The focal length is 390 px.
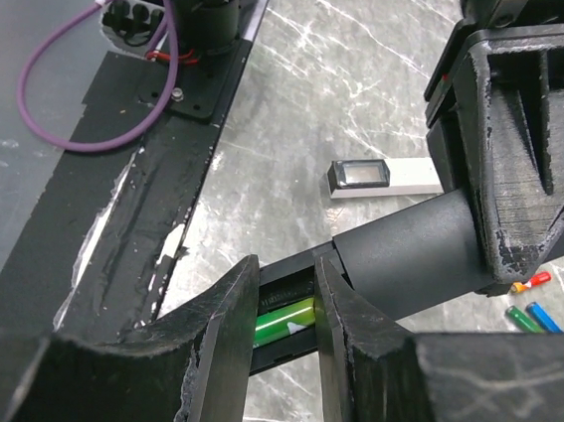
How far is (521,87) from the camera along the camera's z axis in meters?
0.139

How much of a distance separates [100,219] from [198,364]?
0.288m

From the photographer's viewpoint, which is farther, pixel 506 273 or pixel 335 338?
pixel 506 273

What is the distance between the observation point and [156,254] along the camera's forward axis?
32.6cm

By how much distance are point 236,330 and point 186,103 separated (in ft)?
1.014

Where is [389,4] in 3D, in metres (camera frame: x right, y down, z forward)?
(0.134, -0.259, 0.485)

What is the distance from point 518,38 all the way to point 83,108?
1.148ft

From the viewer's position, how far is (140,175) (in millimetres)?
348

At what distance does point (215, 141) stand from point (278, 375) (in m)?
0.217

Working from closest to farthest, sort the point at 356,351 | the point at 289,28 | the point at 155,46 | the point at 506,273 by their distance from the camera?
the point at 356,351 < the point at 506,273 < the point at 155,46 < the point at 289,28

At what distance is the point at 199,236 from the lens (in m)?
0.338

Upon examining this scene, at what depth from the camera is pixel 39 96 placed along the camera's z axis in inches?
14.17

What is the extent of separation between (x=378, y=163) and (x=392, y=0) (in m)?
0.260

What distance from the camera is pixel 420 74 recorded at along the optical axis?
17.67 inches

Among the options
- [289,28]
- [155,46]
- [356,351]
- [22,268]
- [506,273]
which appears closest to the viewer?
[356,351]

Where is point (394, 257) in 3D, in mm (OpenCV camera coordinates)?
(40, 17, 139)

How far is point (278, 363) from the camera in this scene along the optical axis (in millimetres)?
143

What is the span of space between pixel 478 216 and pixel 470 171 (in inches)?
0.69

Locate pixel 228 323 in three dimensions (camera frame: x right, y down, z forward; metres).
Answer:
(-0.013, 0.028, 0.097)

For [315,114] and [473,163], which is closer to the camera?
[473,163]

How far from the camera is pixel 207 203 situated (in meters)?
0.350

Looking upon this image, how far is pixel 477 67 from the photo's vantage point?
131 millimetres

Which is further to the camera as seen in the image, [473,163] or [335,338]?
[473,163]
